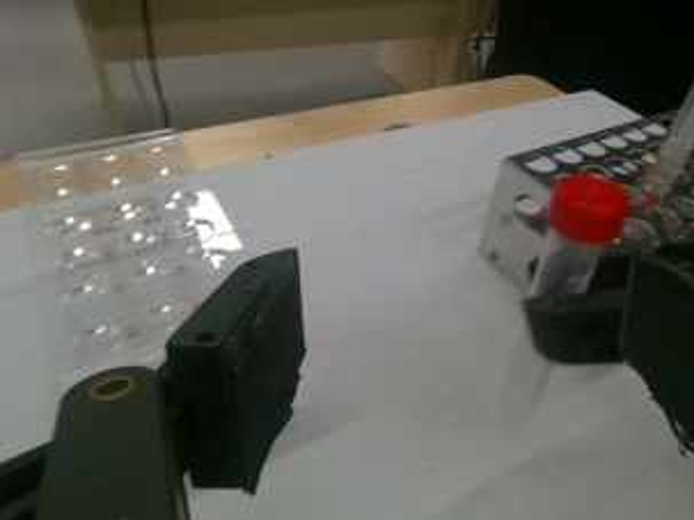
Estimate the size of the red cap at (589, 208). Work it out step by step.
Physical size ~ 1.9 cm
Opposite edges: (553, 200), (624, 217)
Size in the image = sqrt((624 - 553)**2 + (217 - 200)**2) = 73 px
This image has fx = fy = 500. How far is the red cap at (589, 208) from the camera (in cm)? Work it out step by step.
Distance from the camera = focal length * physical size / size in the image = 500 * 1.9 / 73 = 13.0 cm
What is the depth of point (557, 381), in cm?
27.1
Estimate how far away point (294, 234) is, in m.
0.335
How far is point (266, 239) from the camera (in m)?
0.328
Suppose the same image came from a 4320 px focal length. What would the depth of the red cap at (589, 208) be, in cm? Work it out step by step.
Distance from the camera = focal length * physical size / size in the image = 4320 * 1.9 / 73 = 112.4 cm
